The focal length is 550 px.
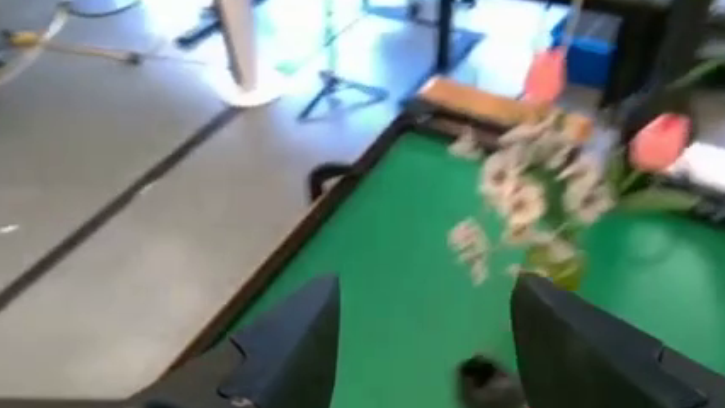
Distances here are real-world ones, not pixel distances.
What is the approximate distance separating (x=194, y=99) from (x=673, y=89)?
2.275m

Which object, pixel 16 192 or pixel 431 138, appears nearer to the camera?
pixel 431 138

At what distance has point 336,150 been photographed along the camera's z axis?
2256 mm

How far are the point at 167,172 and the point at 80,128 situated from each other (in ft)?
1.916

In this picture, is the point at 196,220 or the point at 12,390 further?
the point at 196,220

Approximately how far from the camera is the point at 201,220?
2012 mm

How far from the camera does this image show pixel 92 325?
1.706 meters

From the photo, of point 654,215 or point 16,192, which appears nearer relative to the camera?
point 654,215

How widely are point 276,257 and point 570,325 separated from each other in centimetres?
66.7

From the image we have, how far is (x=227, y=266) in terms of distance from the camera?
1846mm

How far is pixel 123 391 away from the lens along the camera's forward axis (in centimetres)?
153.3

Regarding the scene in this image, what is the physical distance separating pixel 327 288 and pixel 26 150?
271.1 cm

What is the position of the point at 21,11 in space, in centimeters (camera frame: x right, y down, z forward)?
(-207.2, -117.3, 334.9)

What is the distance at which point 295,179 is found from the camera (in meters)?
2.155

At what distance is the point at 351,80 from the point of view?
8.584 ft

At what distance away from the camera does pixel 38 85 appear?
2.750 meters

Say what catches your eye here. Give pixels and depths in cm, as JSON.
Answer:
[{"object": "pink tulip", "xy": [659, 143], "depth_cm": 65.2}]

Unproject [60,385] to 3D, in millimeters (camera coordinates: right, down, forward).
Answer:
(-858, 515, 1560)
